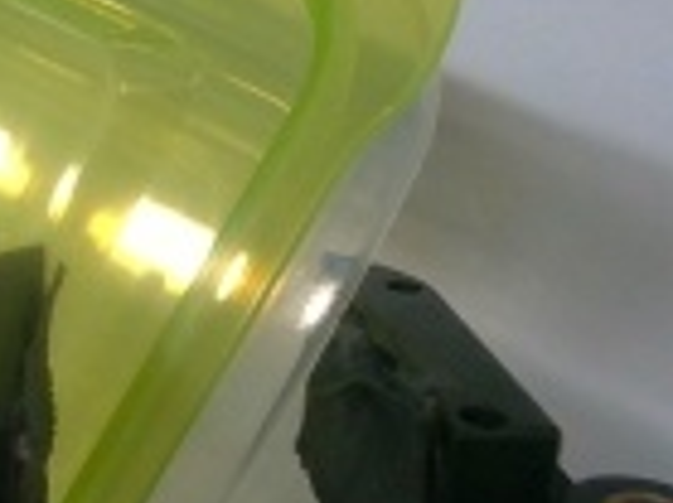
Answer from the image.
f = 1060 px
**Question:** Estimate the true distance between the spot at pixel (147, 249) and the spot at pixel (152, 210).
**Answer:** Somewhere around 0.6 centimeters.

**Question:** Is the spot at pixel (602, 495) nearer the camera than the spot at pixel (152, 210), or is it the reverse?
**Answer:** That's the spot at pixel (602, 495).

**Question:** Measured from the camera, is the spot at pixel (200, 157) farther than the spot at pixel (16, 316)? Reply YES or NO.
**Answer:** YES

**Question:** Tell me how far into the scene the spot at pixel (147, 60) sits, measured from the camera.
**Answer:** Around 15.6 centimeters.

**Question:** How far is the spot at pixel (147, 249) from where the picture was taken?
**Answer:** The spot at pixel (147, 249) sits about 14.9 centimeters away.

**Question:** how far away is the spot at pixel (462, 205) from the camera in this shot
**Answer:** About 16.7 centimeters from the camera.

